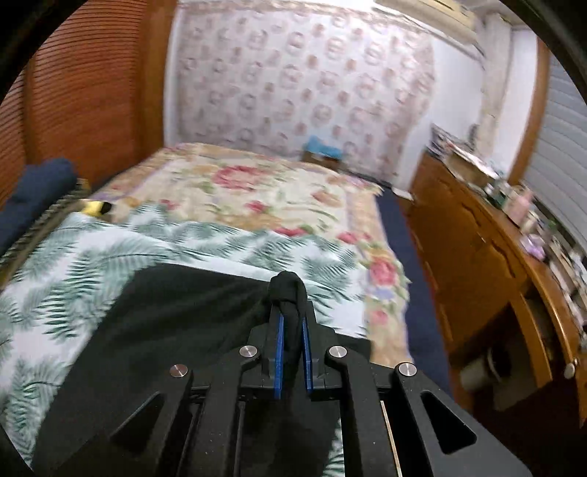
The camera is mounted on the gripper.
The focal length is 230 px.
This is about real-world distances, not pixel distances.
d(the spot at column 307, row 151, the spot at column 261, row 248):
1.34 meters
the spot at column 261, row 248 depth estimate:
0.61 meters
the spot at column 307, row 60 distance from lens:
1.32 meters
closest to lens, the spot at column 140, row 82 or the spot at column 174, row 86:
the spot at column 140, row 82
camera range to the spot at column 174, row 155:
1.08 meters
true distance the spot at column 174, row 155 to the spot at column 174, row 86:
1.14 meters
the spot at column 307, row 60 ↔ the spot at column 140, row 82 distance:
1.22 meters
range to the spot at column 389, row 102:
1.42 meters
